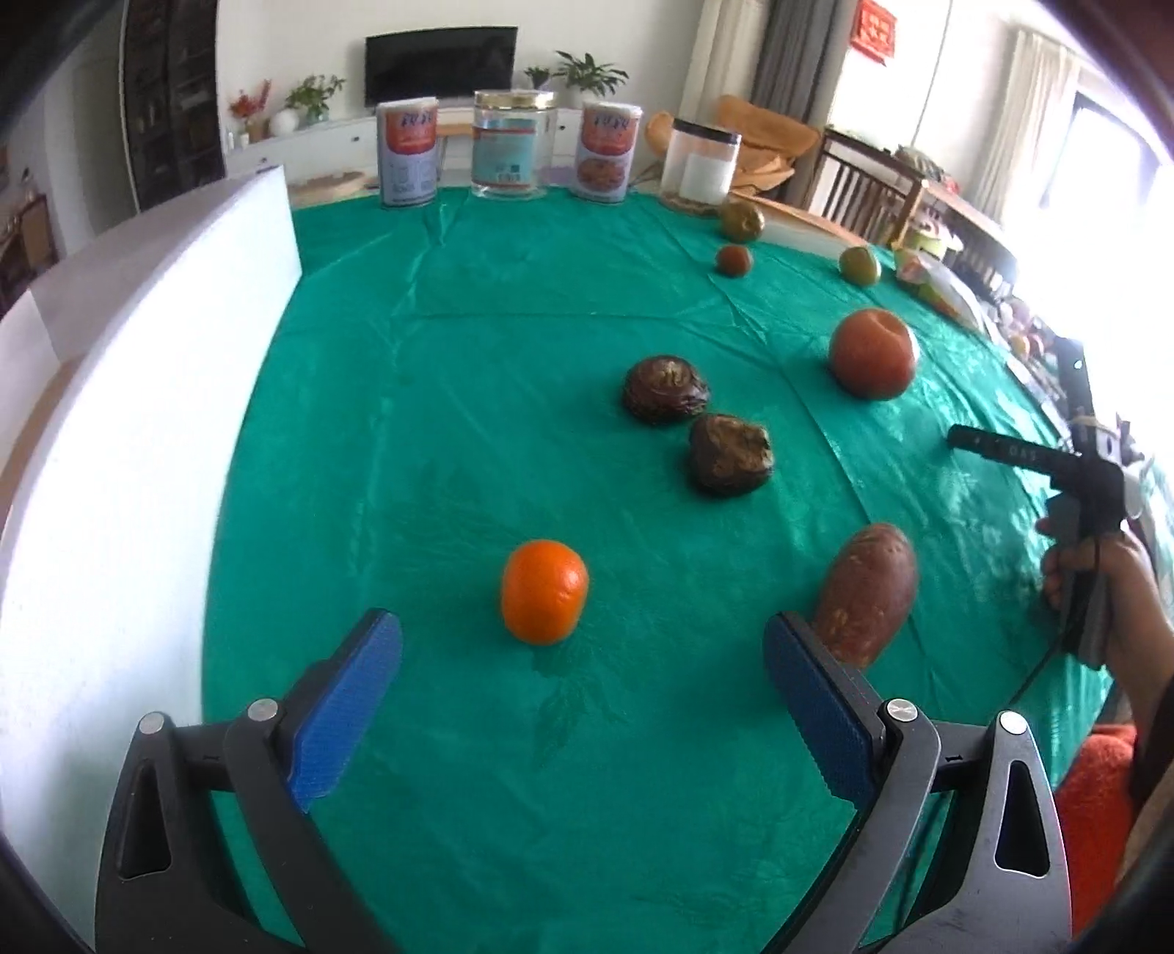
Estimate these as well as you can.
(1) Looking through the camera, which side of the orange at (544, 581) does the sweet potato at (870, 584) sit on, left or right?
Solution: right
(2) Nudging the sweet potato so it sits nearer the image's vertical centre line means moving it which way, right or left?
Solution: left
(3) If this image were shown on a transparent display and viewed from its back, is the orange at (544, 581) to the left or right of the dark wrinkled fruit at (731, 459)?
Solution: right
